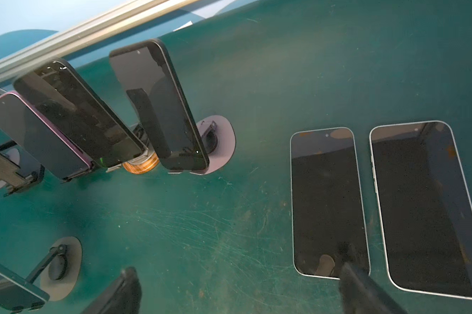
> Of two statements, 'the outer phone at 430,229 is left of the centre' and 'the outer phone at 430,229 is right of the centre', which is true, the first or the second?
The second
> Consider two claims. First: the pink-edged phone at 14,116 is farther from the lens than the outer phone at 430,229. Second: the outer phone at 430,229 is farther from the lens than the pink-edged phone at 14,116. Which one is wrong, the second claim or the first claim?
The second claim
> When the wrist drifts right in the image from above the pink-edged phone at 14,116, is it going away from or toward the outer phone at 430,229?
Toward
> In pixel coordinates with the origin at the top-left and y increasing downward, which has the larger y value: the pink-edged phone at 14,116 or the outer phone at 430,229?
The outer phone
